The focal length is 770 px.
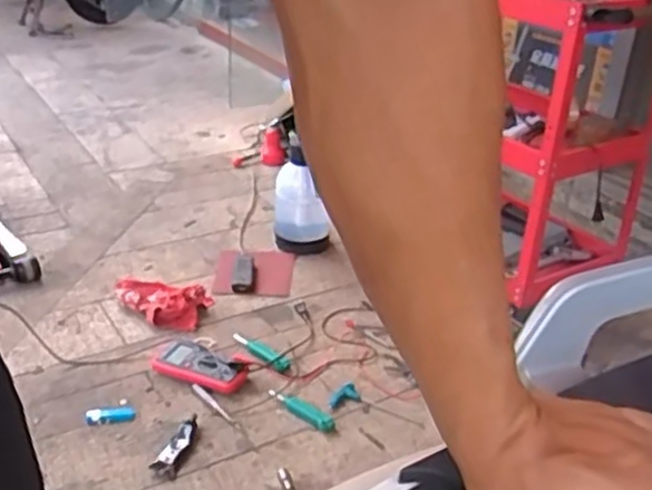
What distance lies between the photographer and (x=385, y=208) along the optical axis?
0.30 metres

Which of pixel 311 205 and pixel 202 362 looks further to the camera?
pixel 311 205

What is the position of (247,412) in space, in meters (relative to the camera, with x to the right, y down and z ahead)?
(-0.142, 0.305, 1.400)

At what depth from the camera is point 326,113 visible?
0.945 feet

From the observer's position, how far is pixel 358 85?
0.919ft

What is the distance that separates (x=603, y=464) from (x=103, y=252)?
1.67 m

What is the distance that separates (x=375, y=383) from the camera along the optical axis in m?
1.50

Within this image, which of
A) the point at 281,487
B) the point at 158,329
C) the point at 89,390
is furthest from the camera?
the point at 158,329

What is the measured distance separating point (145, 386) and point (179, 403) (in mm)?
86

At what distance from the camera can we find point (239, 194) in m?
2.20

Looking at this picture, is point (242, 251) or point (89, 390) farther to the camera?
point (242, 251)

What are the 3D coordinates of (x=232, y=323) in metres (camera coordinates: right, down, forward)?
(-0.199, 0.166, 1.639)

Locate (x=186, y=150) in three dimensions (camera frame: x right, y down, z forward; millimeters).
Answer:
(-444, -302, 2463)

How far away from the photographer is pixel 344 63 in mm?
277

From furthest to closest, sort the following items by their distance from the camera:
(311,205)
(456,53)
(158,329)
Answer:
(311,205) > (158,329) > (456,53)

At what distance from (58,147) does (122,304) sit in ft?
3.10

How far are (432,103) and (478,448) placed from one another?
15.2 centimetres

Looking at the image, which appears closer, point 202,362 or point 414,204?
point 414,204

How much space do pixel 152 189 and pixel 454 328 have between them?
6.476 feet

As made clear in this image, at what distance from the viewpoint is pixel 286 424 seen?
1.38 meters

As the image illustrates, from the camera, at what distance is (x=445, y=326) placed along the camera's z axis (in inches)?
12.59

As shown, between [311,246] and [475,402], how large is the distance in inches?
64.60

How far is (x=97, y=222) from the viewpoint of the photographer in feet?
6.59
